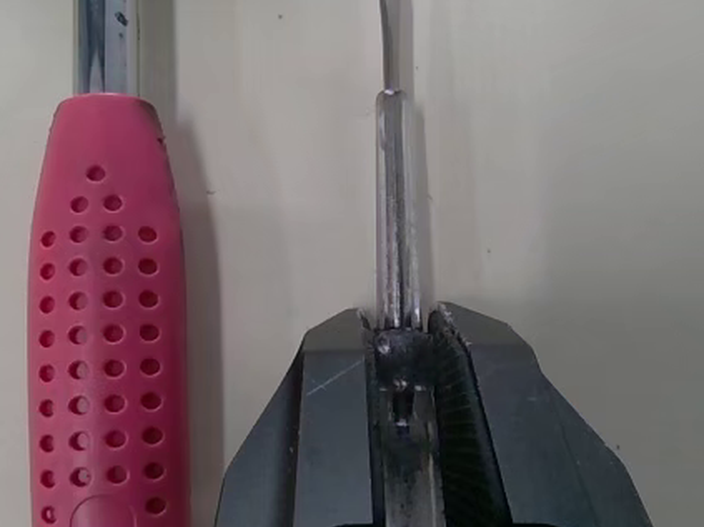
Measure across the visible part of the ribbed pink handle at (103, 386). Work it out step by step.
Real size ≈ 2.1 cm
Opposite edges: (31, 388), (185, 385)
Size in the image = sqrt((185 - 31)^2 + (388 - 385)^2) = 154 px
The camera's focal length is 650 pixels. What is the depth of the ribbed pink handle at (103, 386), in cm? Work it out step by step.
Distance from the camera = focal length * real size / size in the image = 650 * 2.1 / 154 = 8.9 cm
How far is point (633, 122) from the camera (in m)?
0.102
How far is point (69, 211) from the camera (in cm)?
9.1
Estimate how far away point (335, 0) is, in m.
0.105
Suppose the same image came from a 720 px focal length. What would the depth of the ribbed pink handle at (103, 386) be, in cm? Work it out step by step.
Distance from the camera = focal length * real size / size in the image = 720 * 2.1 / 154 = 9.8 cm
